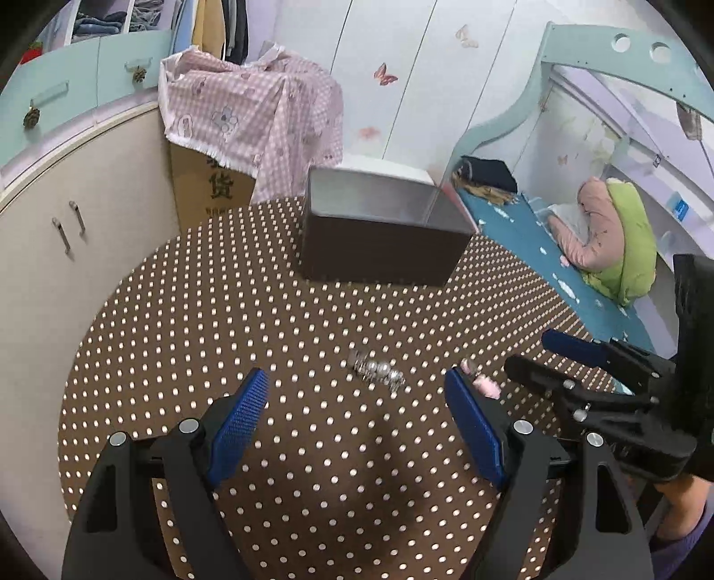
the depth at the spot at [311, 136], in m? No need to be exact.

0.90 m.

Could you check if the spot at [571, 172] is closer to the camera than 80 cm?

nope

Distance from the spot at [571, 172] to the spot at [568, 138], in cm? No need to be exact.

Looks like 26 cm.

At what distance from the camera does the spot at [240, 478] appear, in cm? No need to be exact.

Its depth is about 12 cm.

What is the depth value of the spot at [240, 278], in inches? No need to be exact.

Roughly 9 in.

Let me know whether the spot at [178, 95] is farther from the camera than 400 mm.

yep

